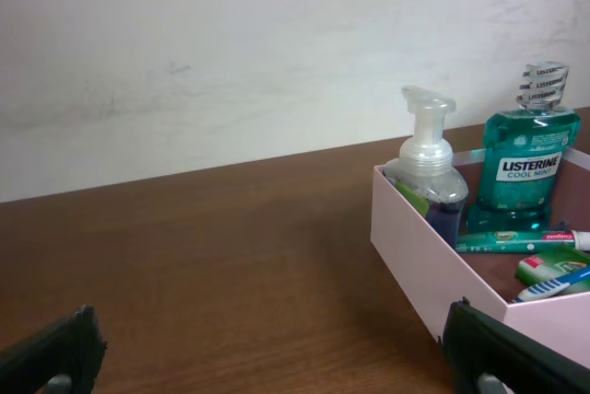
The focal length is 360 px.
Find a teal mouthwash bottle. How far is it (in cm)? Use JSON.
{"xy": [530, 131], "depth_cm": 31.1}
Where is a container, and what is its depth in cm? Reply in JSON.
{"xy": [574, 323], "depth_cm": 20.1}
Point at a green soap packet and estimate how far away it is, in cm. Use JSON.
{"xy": [562, 261], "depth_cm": 30.2}
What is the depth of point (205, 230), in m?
0.455
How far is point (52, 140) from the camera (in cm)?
55.6
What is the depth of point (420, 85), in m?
0.619
